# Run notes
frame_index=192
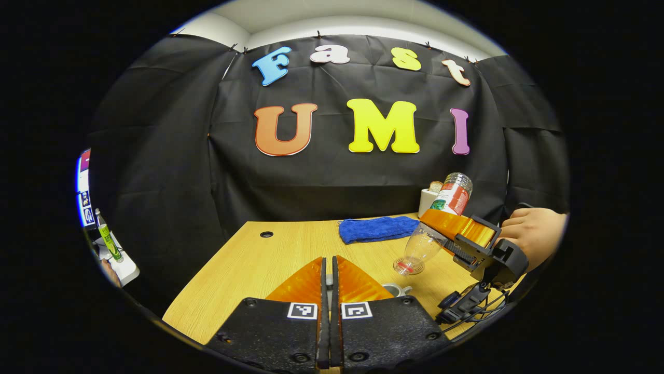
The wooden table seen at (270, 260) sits 423 millimetres from the camera.
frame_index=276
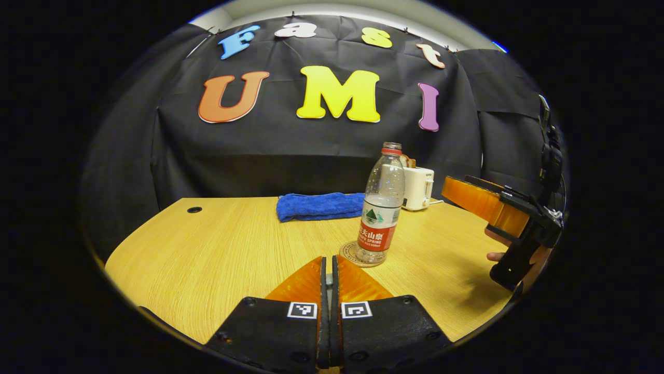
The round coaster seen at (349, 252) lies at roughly 295 millimetres from the camera.
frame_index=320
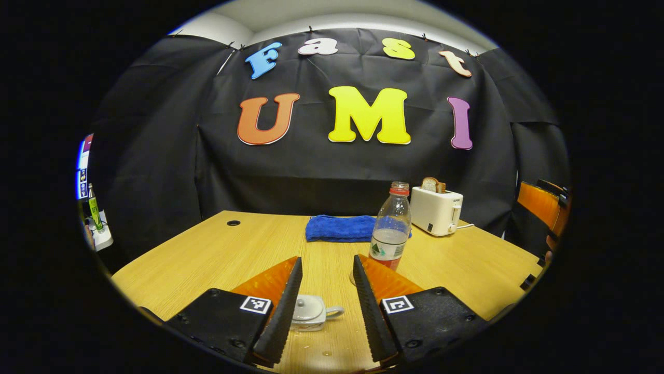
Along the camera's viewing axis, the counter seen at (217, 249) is 344 millimetres out.
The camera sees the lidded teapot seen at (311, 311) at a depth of 149 millimetres.
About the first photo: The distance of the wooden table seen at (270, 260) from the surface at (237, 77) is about 1046 millimetres.
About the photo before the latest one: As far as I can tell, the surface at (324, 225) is 416 millimetres from the camera.
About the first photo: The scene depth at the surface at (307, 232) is 628 millimetres.
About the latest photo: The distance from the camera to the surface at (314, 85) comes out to 626 millimetres.
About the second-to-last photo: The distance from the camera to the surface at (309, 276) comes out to 108 millimetres.
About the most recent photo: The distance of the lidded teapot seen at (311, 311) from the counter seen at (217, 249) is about 341 millimetres.
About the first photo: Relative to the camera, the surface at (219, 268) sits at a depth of 334 millimetres.
